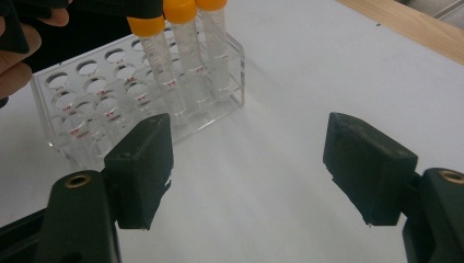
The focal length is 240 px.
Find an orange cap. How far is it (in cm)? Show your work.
Pixel: (146, 27)
Edge pixels: (130, 27), (165, 25)
Span in the image = √((165 - 130)² + (27 - 25)²) = 35 px
Physical span ≈ 2.0 cm
Distance = focal length · physical span / span in the image = 240 · 2.0 / 35 = 13.7 cm
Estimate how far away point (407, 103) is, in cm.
24.0
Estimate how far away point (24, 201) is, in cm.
20.6
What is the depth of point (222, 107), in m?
0.241
